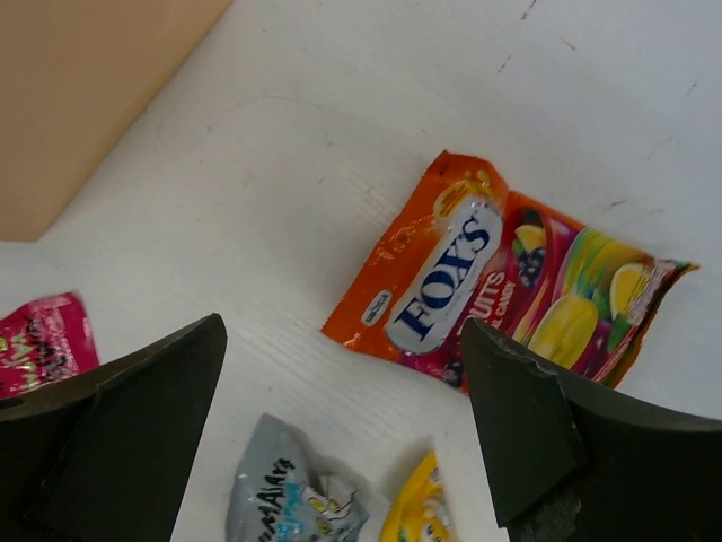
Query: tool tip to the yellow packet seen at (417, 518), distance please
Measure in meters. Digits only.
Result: 0.163
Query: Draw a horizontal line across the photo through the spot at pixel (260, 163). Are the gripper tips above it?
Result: no
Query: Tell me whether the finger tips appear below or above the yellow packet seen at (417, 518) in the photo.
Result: above
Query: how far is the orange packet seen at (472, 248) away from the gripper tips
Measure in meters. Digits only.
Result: 0.121
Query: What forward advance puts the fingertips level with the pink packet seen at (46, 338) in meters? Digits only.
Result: 0.067
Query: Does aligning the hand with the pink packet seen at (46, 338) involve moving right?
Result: no
